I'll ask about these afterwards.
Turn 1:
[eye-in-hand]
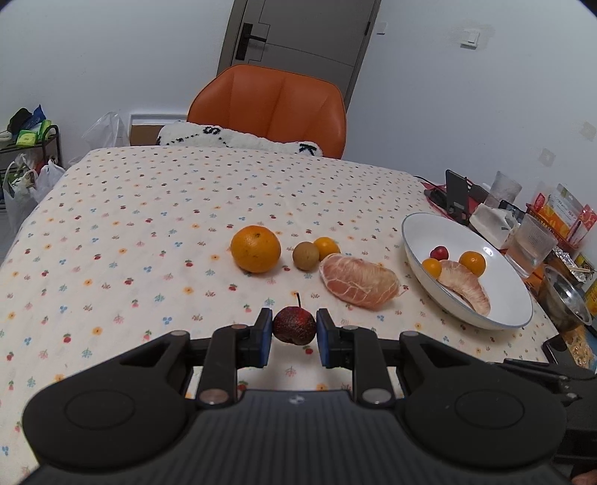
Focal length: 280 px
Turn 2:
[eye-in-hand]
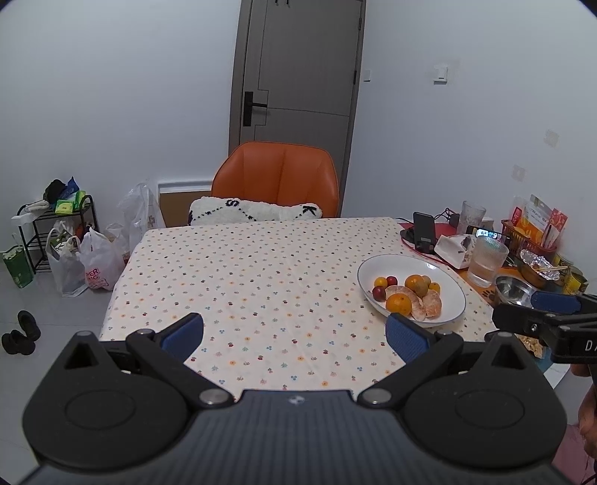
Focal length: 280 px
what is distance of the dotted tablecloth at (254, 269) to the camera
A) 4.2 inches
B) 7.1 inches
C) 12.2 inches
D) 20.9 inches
D) 20.9 inches
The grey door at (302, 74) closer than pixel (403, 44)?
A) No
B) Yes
A) No
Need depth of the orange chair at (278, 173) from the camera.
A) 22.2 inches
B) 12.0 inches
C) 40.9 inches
C) 40.9 inches
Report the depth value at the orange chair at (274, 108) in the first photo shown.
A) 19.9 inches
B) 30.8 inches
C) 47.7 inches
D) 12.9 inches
B) 30.8 inches
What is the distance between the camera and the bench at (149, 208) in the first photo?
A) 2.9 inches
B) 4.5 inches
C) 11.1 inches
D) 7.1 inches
C) 11.1 inches
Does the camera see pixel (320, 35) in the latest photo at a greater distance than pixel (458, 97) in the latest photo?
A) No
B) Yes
B) Yes
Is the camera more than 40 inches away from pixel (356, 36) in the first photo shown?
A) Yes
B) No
A) Yes
